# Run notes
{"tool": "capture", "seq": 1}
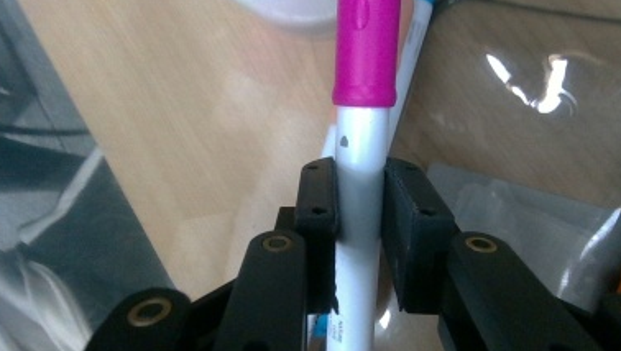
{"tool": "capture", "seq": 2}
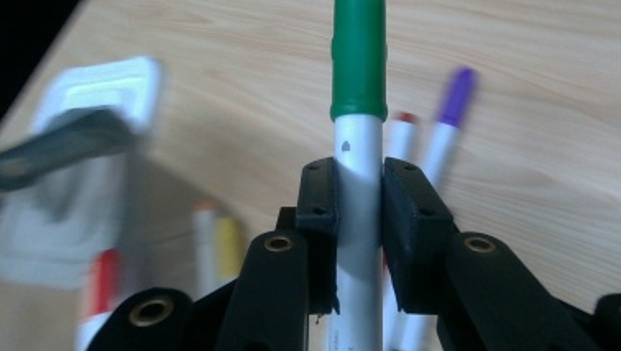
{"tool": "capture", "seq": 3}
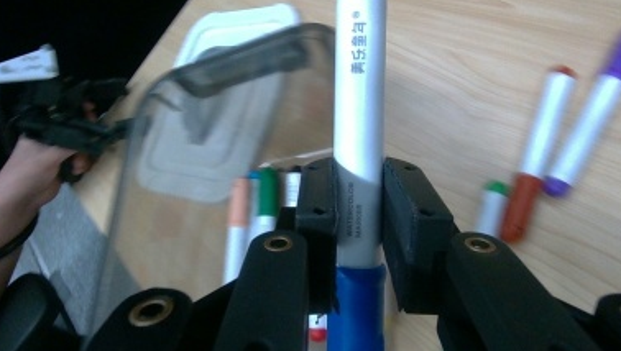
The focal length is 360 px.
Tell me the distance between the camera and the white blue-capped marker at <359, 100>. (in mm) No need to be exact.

96 millimeters, roughly.

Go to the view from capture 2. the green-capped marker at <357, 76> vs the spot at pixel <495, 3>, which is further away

Probably the spot at pixel <495, 3>.

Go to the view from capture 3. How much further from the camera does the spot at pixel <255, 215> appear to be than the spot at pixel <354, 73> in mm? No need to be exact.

The spot at pixel <255, 215> is 220 millimeters farther back.

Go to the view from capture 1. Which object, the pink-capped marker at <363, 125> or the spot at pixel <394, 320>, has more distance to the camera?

The spot at pixel <394, 320> is deeper.

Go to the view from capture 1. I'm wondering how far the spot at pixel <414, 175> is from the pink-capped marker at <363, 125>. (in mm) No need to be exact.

Somewhere around 18 millimeters.

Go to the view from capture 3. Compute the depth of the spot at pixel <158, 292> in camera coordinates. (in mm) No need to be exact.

Depth: 63 millimeters.

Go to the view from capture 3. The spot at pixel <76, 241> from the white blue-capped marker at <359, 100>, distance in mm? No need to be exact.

Estimated: 1688 millimeters.

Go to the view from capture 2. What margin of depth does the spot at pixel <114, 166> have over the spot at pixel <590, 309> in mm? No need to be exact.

My estimate is 169 millimeters.

